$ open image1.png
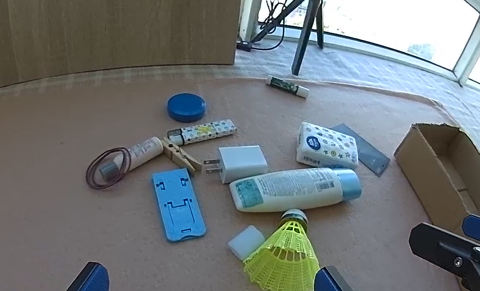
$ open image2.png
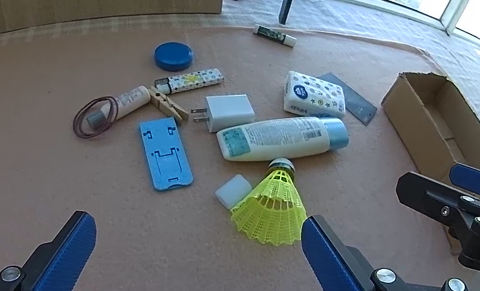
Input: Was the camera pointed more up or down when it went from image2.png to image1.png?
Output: up
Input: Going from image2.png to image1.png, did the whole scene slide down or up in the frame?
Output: down
